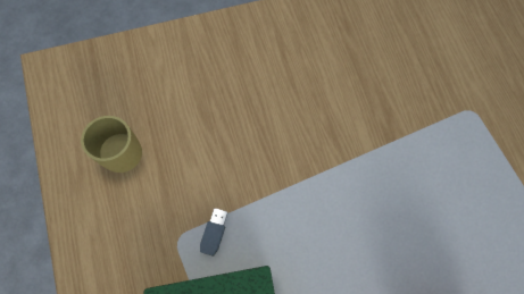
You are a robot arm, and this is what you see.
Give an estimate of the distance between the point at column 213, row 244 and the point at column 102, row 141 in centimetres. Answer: ~13.5 centimetres
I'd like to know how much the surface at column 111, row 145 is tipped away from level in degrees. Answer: ~1 deg
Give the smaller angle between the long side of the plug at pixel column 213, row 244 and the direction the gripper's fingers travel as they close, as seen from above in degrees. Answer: ~75 deg
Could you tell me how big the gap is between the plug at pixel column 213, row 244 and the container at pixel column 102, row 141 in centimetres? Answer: ~8.1 centimetres
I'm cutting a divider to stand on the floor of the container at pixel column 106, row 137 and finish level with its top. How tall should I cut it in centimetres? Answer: ~3.3 centimetres
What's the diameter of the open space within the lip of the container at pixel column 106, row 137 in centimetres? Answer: ~3.5 centimetres
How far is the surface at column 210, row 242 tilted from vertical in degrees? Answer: ~89 deg
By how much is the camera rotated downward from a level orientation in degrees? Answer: ~70 deg
